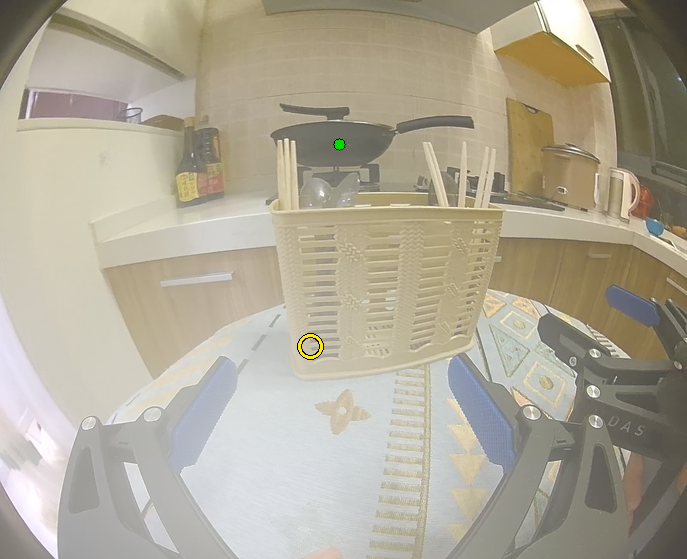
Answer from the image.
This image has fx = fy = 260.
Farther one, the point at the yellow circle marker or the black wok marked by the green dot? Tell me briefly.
The black wok marked by the green dot, I'd say.
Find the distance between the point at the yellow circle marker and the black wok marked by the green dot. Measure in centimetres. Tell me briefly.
I get 47.9cm.
